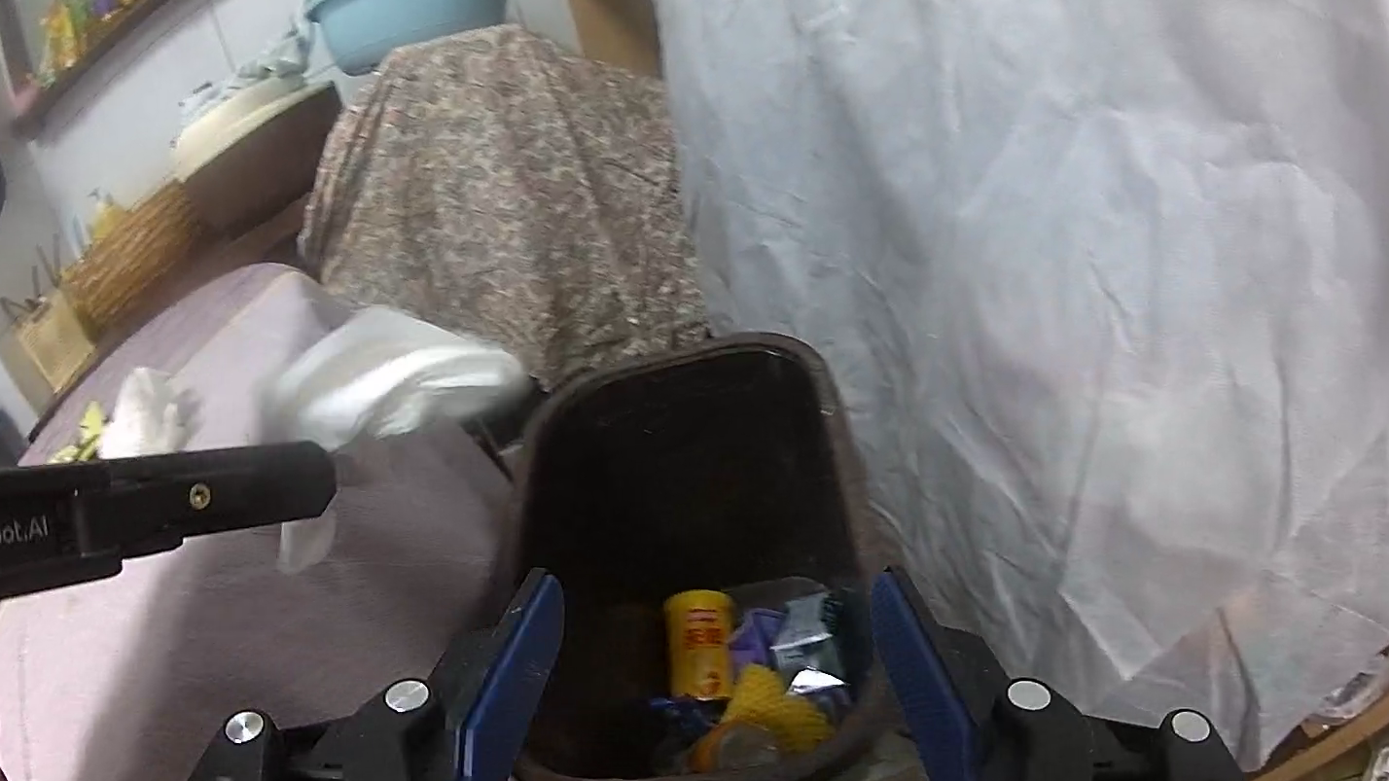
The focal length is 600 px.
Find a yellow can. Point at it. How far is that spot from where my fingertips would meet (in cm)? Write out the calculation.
Where the fingertips would meet: at (723, 589), depth ≈ 12.9 cm
Yellow can: at (702, 642), depth ≈ 51.8 cm
Forward = object depth - fingertip depth = 51.8 - 12.9 = 38.9 cm
Right of the fingertips ≈ -1.5 cm
Down from the fingertips ≈ 16.1 cm
Straight-line distance = √(forward² + right² + down²) = √(38.9² + (-1.5)² + 16.1²) = 42.1 cm
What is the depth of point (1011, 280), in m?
0.233
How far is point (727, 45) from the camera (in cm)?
42.3
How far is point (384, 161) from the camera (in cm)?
64.0
